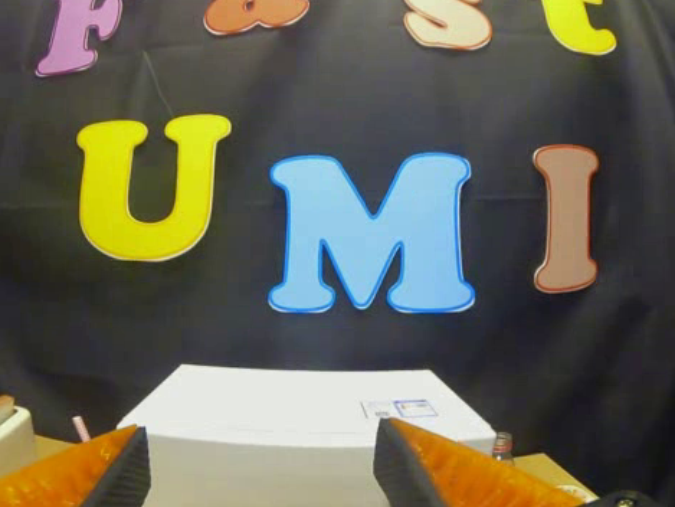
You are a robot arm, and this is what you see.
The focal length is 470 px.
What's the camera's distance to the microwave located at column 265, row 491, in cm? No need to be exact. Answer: Close to 44 cm.
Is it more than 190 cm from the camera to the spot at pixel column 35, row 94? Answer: No
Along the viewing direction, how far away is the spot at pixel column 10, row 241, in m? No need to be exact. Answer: Depth: 0.79 m.
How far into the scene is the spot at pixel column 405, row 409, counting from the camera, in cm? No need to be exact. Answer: The camera is 54 cm from the spot at pixel column 405, row 409.
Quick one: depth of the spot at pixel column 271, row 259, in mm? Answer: Maybe 794 mm.
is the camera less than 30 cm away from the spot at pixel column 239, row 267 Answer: No
